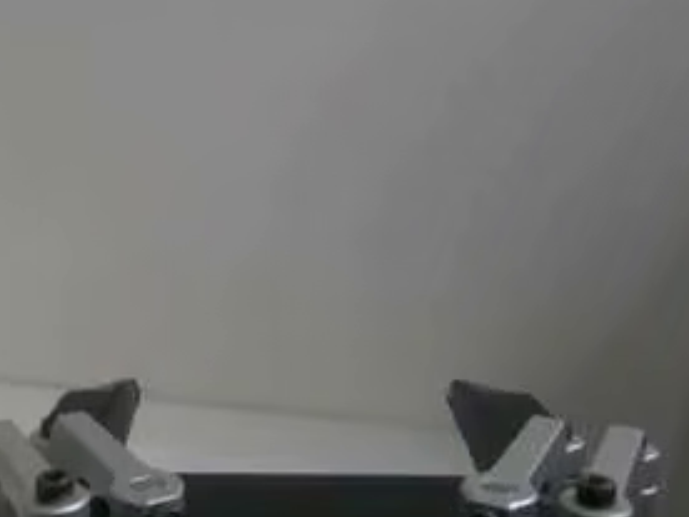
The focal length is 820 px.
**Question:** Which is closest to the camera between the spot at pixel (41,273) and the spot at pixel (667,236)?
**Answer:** the spot at pixel (41,273)

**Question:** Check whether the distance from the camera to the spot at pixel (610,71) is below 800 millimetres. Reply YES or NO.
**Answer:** YES

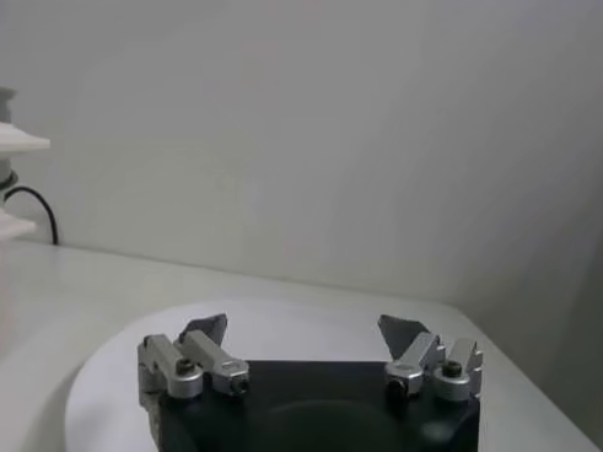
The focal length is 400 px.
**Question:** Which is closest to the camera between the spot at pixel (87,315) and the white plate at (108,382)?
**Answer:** the white plate at (108,382)

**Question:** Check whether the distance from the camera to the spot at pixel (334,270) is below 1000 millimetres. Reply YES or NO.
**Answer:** YES

